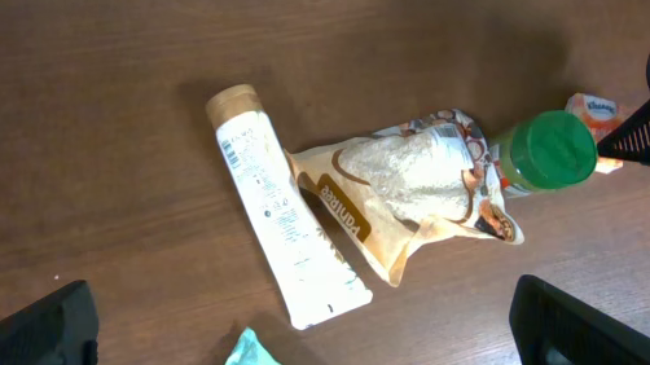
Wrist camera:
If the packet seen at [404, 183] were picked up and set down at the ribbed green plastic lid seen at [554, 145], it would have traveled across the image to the right.
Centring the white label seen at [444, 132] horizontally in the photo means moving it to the left.
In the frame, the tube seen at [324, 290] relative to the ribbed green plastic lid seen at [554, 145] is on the left.
